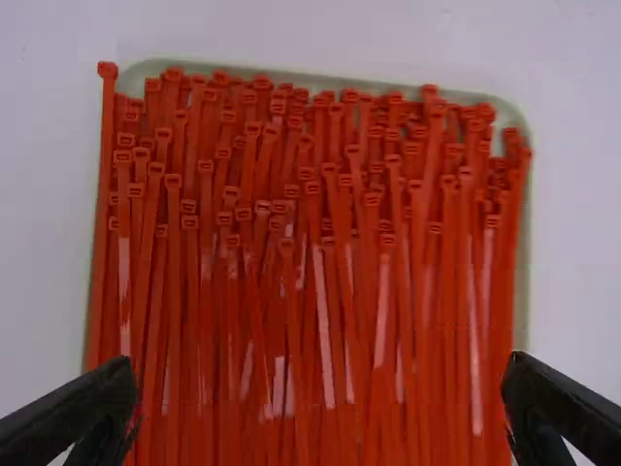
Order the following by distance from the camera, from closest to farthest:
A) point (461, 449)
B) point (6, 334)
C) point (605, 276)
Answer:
point (6, 334) < point (461, 449) < point (605, 276)

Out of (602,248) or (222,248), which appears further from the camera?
(602,248)

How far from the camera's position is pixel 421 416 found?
0.225m

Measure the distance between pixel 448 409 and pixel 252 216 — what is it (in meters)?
0.165

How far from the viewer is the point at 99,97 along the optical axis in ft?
0.723

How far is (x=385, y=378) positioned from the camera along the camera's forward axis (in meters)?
0.222

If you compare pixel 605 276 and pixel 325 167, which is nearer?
pixel 325 167

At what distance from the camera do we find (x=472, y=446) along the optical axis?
23.0cm

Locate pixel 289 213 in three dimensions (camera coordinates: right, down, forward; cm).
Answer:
(-1.7, -1.4, 22.1)

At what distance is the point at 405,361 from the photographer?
223mm

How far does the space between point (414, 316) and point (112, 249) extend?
178 millimetres

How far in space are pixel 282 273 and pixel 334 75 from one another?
12.4 centimetres

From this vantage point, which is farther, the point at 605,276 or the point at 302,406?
the point at 605,276

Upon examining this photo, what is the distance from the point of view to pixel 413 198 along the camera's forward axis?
22.5cm

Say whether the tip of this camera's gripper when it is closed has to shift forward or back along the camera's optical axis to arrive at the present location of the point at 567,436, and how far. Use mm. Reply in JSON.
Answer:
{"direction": "back", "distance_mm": 24}

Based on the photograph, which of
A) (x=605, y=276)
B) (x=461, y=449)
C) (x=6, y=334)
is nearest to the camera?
(x=6, y=334)

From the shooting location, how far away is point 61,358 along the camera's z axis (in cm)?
20.8

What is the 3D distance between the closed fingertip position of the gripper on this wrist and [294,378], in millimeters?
131

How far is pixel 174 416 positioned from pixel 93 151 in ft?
0.515

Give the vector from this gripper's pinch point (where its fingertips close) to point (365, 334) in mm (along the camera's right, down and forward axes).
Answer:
(27, 22, 126)

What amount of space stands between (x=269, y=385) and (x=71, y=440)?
6.03 inches

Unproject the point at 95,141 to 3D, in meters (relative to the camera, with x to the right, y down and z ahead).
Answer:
(-0.130, -0.055, 0.218)

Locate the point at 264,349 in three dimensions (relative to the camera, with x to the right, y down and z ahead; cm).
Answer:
(-3.1, 6.5, 21.6)

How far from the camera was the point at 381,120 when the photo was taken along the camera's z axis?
0.235 m

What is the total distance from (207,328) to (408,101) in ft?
0.603

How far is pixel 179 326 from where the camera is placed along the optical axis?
0.690ft

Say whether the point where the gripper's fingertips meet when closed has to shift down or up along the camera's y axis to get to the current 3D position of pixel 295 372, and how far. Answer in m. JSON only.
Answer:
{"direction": "down", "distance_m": 0.043}
